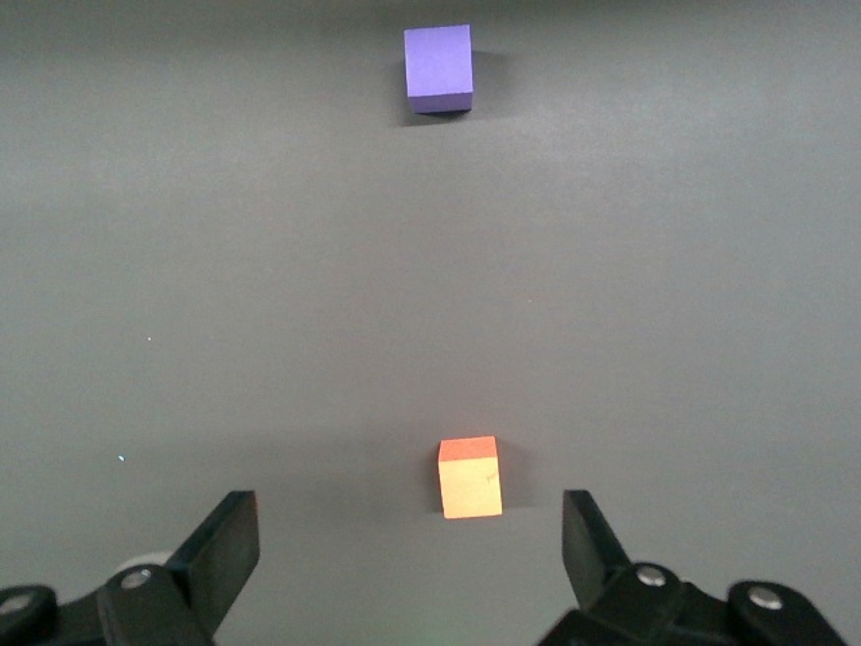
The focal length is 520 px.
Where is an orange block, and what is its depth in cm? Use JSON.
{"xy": [470, 477], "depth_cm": 53.2}
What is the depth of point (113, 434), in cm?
61.5
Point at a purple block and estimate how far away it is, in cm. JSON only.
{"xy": [439, 67], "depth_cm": 48.1}
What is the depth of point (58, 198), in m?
0.578
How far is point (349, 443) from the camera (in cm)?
59.8
